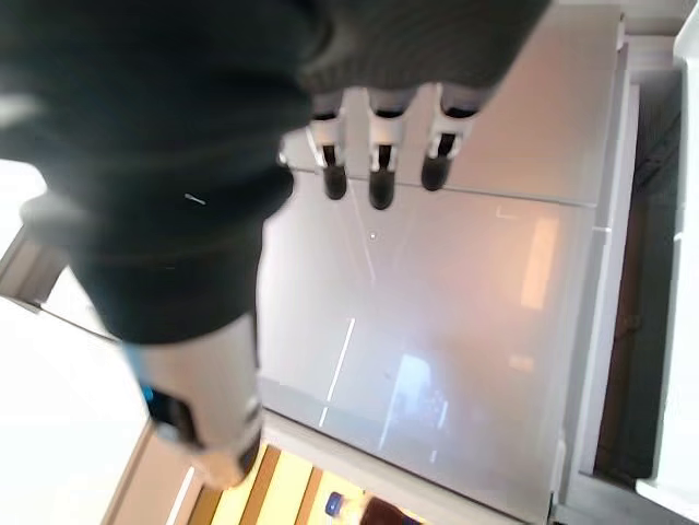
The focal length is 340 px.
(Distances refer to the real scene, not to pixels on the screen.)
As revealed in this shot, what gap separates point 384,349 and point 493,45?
0.413 meters

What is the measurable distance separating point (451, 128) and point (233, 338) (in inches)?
4.85

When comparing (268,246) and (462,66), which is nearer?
(462,66)

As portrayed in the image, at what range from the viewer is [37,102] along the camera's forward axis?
44 millimetres

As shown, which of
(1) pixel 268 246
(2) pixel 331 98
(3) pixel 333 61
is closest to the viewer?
(3) pixel 333 61

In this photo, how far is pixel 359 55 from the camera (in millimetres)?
63

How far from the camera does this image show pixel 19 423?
0.755 meters

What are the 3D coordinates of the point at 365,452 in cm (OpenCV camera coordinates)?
(4.0, 21.2, 42.4)

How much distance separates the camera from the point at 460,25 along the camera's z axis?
62mm

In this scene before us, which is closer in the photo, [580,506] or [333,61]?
[333,61]

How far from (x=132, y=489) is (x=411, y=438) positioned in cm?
63.1

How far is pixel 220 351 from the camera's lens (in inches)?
2.71

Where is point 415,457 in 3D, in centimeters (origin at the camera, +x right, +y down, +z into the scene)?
(9.6, 20.8, 40.3)

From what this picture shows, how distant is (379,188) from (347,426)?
0.349 metres

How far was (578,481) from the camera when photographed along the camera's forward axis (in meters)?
0.384

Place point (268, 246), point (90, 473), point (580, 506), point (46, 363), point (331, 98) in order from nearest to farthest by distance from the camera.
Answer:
point (331, 98)
point (580, 506)
point (268, 246)
point (90, 473)
point (46, 363)

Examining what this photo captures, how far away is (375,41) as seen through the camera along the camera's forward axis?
0.061m

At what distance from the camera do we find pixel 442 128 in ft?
0.468

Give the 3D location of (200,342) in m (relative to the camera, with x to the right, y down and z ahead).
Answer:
(-0.025, 0.012, 0.066)

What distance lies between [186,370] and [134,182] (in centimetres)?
3.6

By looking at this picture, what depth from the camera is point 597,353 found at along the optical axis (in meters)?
0.390

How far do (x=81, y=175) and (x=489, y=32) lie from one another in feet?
0.243

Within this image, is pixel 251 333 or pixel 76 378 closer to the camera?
pixel 251 333
